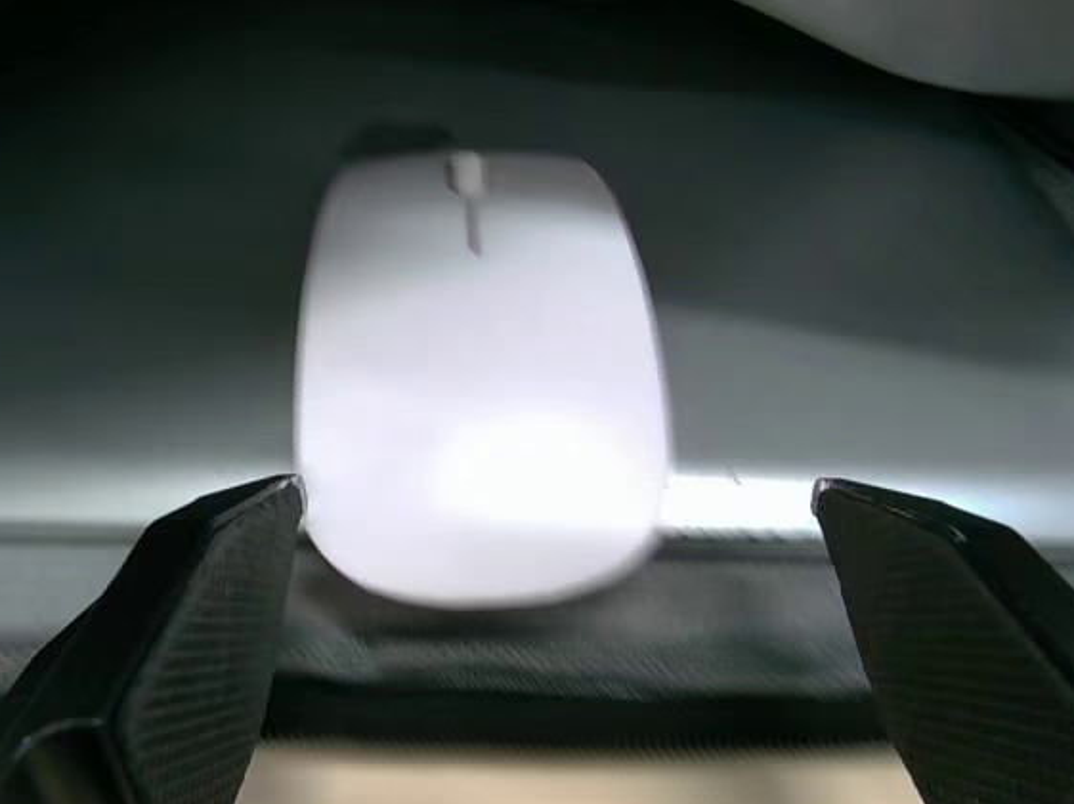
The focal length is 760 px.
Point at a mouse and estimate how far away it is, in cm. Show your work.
Pixel: (476, 373)
Edges: (295, 378), (664, 378)
Apparent span = 664 − 295 = 369 px
Physical span ≈ 5.4 cm
Depth = focal length × physical span / apparent span = 760 × 5.4 / 369 = 11.1 cm
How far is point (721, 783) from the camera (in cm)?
10.8
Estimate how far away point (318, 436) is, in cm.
10.3
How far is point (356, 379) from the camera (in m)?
0.106
